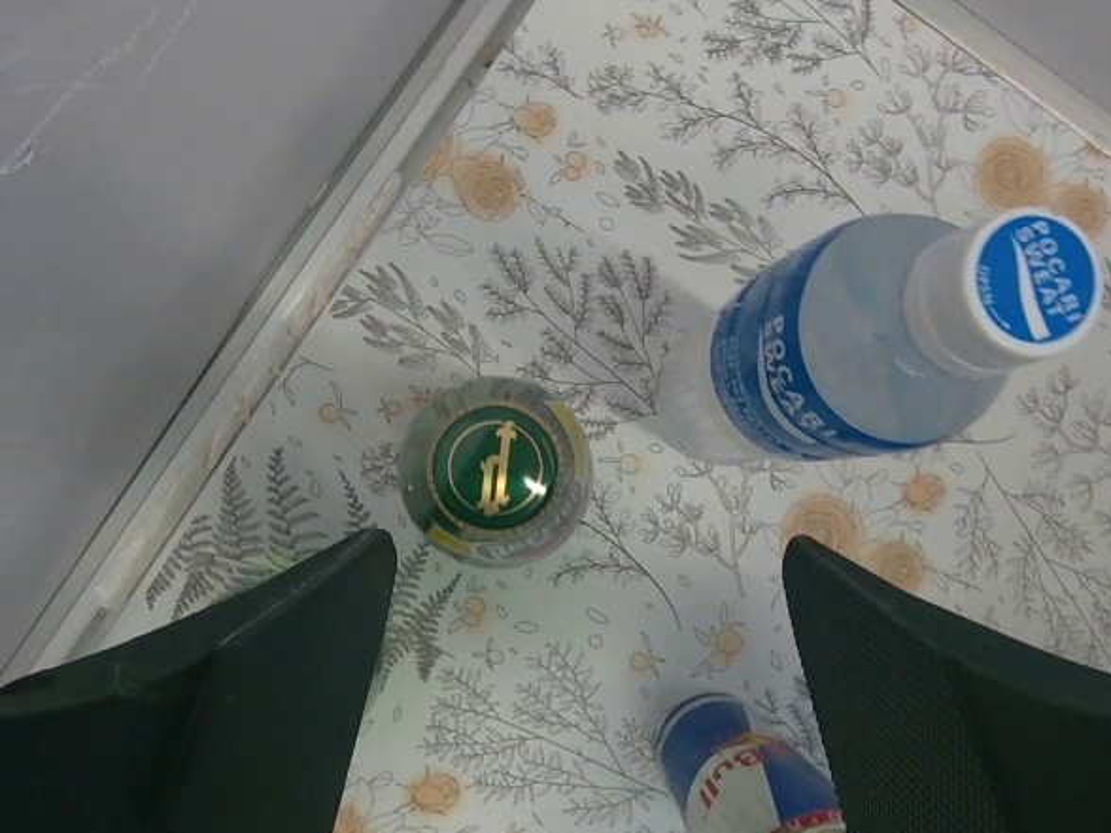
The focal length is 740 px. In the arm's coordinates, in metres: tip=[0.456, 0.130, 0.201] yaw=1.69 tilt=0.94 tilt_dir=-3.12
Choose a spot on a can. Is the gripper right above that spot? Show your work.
Can: at (764, 796)
Going straight down, the gripper lands at: (532, 524)
Offset right in the picture ≈ 0.068 m
Offset up in the picture ≈ -0.083 m
Picture right, in the arm's axes = (cos(yaw), sin(yaw)) = (cos(1.69), sin(1.69)) = (-0.119, 0.993)
Picture up, in the arm's axes = (-sin(yaw), cos(yaw)) = (-0.993, -0.119)
Move = offset right * picture right + offset up * picture up = 0.068 * (-0.119, 0.993) + (-0.083) * (-0.993, -0.119) = (0.074, 0.077) m
Goal = tip + move = (0.456, 0.130) + (0.074, 0.077) = (0.530, 0.207) m
Length of the move = sqrt(0.074^2 + 0.077^2) = 0.107 m
Lined up (within 0.02 m)? 0.107 >= 0.02, so no
